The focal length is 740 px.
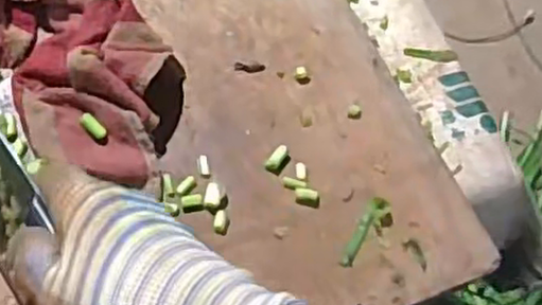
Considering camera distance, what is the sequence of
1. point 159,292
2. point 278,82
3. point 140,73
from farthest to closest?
1. point 278,82
2. point 140,73
3. point 159,292

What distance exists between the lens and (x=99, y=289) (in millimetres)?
278

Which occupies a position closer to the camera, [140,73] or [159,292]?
[159,292]

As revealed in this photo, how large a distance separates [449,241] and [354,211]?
58 millimetres

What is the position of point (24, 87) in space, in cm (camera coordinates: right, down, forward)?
(-14.7, -3.9, 43.1)

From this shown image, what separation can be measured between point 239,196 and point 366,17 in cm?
18.0

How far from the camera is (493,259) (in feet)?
1.49

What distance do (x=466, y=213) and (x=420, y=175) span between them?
0.114ft

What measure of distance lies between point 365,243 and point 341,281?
2.9cm

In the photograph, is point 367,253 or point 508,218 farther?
point 508,218

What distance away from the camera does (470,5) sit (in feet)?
3.48

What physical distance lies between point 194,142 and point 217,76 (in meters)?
0.05

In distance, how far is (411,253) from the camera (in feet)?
1.46

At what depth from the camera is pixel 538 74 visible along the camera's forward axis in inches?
40.29

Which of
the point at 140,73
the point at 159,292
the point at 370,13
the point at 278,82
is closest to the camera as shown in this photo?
the point at 159,292

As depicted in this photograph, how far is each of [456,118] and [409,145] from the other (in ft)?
0.17

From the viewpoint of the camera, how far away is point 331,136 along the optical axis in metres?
0.47

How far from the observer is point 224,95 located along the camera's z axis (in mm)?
477

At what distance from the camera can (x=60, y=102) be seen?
16.99 inches

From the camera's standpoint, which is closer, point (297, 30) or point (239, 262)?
point (239, 262)

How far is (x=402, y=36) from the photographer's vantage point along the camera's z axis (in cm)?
53.7

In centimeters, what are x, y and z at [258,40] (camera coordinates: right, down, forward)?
(-0.9, -7.6, 50.0)

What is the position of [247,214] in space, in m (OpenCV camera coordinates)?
(-0.014, 0.037, 0.443)
